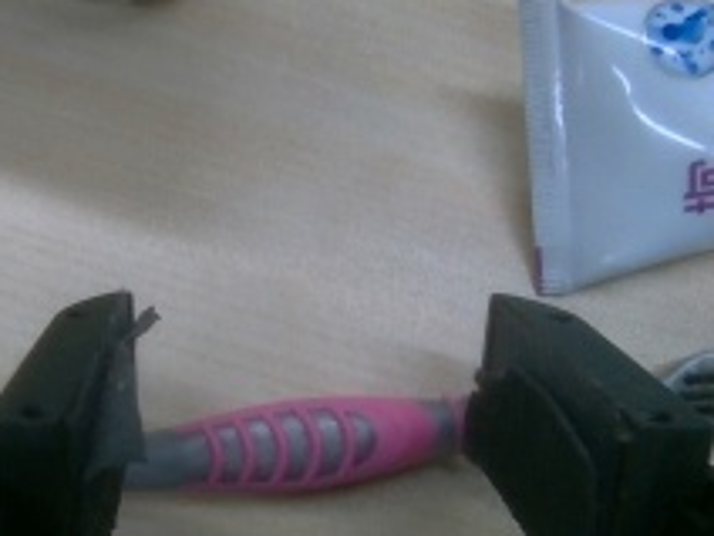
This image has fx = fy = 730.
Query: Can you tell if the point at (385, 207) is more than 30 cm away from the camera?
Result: No.
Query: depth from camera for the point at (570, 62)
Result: Roughly 11.7 cm.
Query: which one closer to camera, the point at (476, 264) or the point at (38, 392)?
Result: The point at (38, 392).
